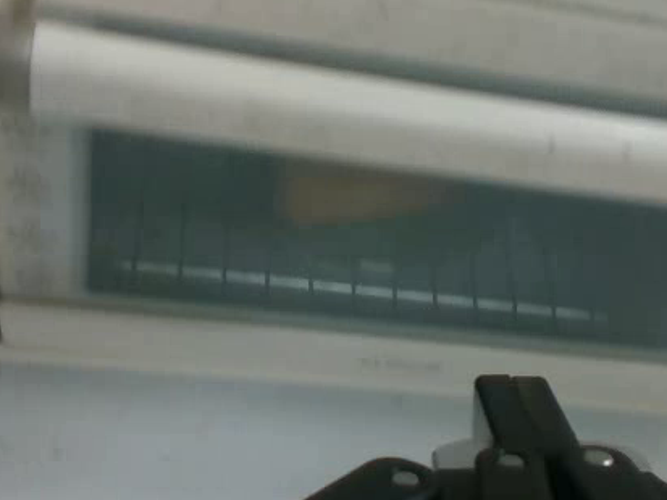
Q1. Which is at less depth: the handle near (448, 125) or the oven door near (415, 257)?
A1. The handle

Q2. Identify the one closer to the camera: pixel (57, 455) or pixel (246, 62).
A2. Pixel (246, 62)

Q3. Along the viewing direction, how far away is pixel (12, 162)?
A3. 0.373m

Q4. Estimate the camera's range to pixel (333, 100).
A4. 0.274m

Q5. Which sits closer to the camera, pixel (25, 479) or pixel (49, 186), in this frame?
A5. Pixel (49, 186)

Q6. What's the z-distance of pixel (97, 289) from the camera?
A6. 0.457m

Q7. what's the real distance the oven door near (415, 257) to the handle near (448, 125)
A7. 0.190m

